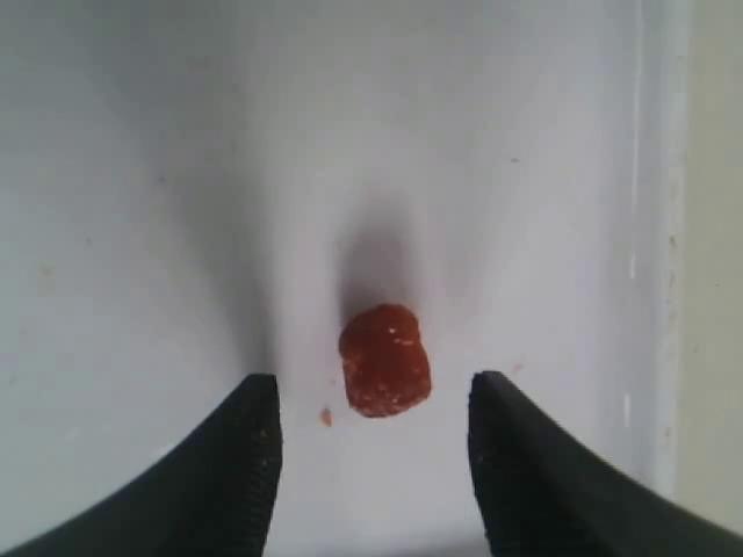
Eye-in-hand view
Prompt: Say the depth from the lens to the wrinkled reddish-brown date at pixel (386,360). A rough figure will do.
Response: ~12 centimeters

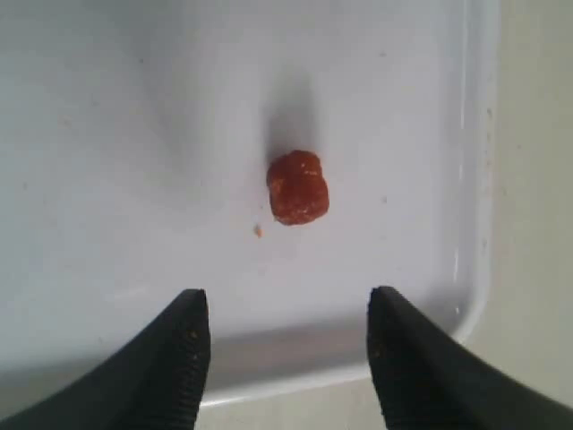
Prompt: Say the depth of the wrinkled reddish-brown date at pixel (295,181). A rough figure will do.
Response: ~14 centimeters

